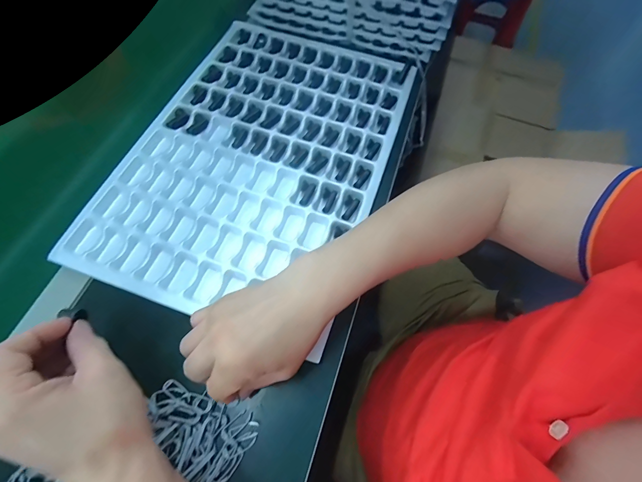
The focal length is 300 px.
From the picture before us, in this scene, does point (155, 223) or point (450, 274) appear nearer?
point (155, 223)

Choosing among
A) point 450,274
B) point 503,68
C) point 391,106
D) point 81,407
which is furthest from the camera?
point 503,68

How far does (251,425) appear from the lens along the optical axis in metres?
0.30

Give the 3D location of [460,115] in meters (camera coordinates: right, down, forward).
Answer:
(0.516, -0.465, 1.125)

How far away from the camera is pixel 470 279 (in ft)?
1.86

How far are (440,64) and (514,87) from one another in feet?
1.02

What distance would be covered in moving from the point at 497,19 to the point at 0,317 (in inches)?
89.16

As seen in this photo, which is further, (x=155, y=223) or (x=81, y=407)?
(x=155, y=223)

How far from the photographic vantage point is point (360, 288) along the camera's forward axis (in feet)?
0.90

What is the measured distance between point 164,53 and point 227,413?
1006 mm

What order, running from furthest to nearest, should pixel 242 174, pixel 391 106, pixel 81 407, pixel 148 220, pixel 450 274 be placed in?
pixel 450 274, pixel 391 106, pixel 242 174, pixel 148 220, pixel 81 407

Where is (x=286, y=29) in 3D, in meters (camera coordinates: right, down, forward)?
(-0.061, -0.374, 0.538)

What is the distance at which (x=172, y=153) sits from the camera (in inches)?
16.37

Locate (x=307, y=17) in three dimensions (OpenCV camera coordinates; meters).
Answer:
(-0.023, -0.378, 0.514)

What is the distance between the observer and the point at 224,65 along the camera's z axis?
0.48 m

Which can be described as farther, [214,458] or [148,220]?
[148,220]

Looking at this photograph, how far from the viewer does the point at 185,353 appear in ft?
0.89

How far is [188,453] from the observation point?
279mm

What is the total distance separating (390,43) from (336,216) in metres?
0.34

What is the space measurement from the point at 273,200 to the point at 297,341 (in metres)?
0.20

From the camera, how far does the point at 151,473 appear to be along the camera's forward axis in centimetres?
21.4

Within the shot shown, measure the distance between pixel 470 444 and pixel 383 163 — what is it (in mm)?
321

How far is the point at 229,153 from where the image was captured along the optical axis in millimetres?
419
